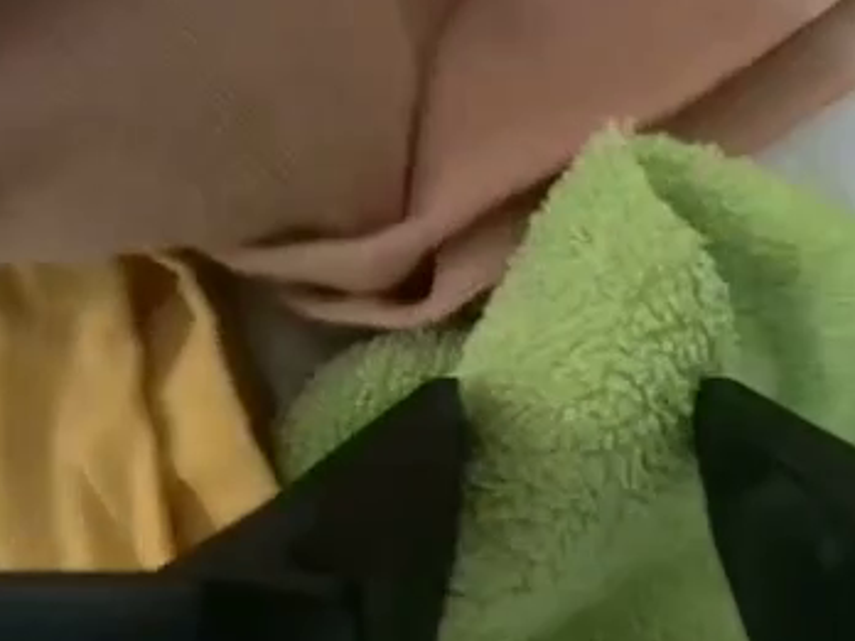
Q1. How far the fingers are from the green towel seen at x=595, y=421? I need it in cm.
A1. 1.6 cm

